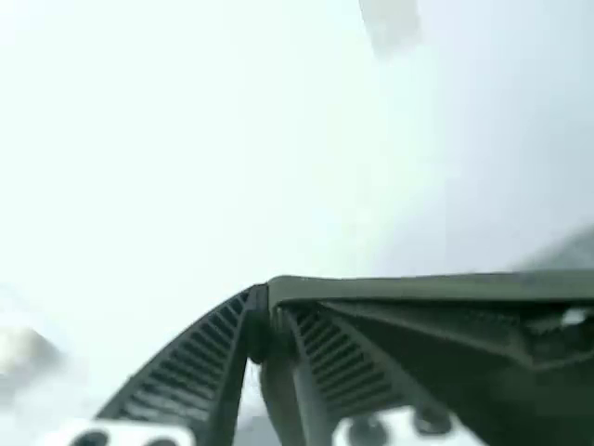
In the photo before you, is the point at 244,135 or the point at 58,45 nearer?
the point at 58,45

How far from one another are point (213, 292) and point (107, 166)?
7.51 inches

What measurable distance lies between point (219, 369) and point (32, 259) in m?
0.44

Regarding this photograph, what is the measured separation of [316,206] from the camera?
52.9 cm

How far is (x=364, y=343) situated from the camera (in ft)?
0.33

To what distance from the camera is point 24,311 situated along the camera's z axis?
458 millimetres

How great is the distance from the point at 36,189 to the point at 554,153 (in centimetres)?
65.4

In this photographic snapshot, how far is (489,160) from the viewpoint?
1.892 ft

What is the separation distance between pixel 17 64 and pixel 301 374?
1.426 feet

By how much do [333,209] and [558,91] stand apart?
33.8 centimetres

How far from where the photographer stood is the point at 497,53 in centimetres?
52.3

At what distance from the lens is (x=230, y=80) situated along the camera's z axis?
17.89 inches

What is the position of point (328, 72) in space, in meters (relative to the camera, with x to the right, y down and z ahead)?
(0.038, -0.175, 0.483)

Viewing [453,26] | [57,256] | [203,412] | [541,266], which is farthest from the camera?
[541,266]

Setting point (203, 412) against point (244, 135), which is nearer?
point (203, 412)

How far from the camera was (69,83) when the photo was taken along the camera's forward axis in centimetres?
40.9

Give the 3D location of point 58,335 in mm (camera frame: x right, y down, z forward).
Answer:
(-269, 126, 476)

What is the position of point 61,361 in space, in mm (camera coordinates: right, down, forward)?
(-270, 159, 485)

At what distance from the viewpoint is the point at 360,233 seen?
0.56 m

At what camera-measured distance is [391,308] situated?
12.8 centimetres

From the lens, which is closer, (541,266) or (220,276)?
(220,276)

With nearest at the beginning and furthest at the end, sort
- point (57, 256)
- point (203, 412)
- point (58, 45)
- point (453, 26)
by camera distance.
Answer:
point (203, 412) < point (58, 45) < point (57, 256) < point (453, 26)

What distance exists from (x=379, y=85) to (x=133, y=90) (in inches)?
10.94
